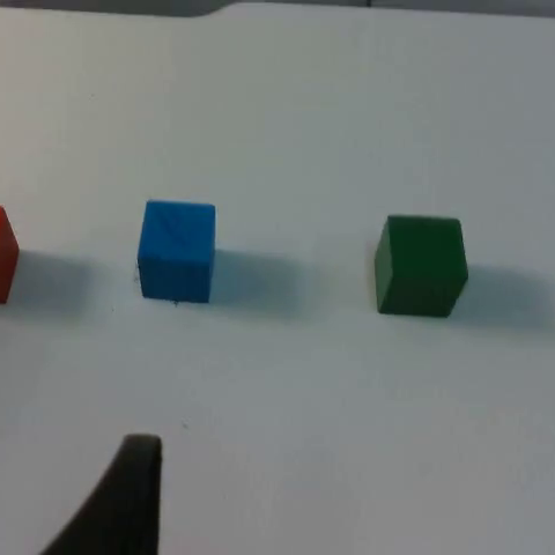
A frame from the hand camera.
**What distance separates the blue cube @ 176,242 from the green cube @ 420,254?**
6.4 inches

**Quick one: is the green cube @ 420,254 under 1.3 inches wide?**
no

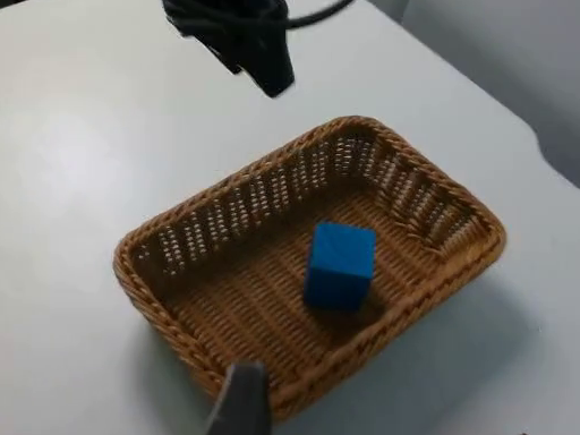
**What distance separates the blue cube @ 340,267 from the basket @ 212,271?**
4.6 inches

